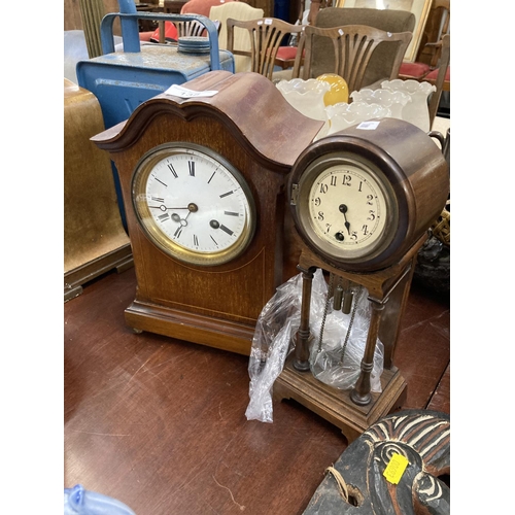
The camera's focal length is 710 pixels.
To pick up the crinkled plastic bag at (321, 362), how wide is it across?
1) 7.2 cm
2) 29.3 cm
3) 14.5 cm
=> 3) 14.5 cm
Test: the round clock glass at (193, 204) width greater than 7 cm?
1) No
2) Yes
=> 2) Yes
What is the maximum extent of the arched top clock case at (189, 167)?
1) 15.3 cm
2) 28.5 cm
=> 2) 28.5 cm
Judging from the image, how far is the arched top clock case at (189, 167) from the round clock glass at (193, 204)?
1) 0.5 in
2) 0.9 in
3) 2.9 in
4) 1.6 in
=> 4) 1.6 in
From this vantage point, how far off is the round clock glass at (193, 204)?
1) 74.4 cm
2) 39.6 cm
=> 1) 74.4 cm
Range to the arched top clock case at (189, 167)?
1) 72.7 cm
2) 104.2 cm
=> 1) 72.7 cm
